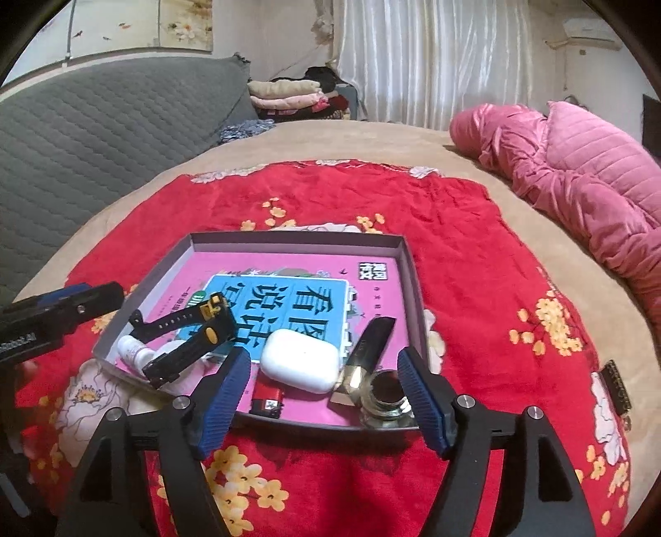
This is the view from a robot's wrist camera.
the spot at [210, 393] compared to the spot at [480, 238], nearer:
the spot at [210, 393]
closer one (the spot at [449, 145], the red floral blanket near [475, 231]):
the red floral blanket near [475, 231]
range to the spot at [448, 295]:
26.3 centimeters
